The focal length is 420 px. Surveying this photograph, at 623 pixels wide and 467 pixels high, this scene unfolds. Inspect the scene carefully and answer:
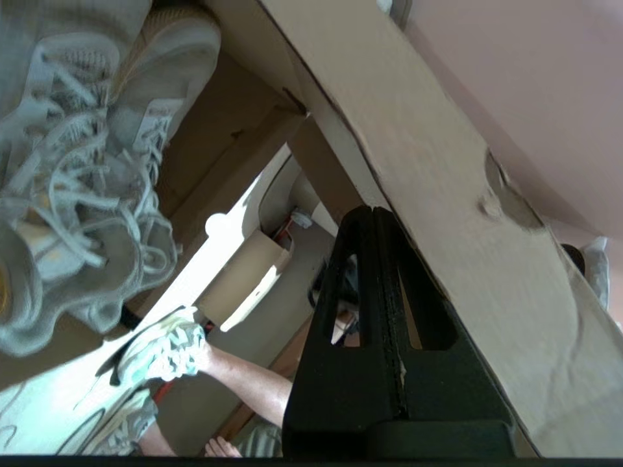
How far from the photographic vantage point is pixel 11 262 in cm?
25.9

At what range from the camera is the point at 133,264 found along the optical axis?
31.9 centimetres

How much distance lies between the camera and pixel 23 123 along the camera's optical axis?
23.1 cm

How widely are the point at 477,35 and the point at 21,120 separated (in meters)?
0.710

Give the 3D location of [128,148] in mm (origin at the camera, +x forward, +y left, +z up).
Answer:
(315, 134, 62)

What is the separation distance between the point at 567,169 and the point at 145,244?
0.803 meters

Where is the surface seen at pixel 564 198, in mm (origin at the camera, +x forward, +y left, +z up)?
(876, -550, 77)

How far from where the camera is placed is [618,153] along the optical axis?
694 mm

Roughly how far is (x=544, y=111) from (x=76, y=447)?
137.6 cm

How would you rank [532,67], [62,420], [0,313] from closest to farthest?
[0,313], [532,67], [62,420]

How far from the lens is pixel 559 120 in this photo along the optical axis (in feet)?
2.372

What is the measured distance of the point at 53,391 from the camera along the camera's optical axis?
2.347ft

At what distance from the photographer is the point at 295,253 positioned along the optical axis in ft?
4.591

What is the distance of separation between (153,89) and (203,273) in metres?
0.764

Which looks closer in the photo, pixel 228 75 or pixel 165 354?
pixel 228 75

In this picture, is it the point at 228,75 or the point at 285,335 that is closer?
the point at 228,75

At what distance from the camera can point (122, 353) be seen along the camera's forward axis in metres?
0.923
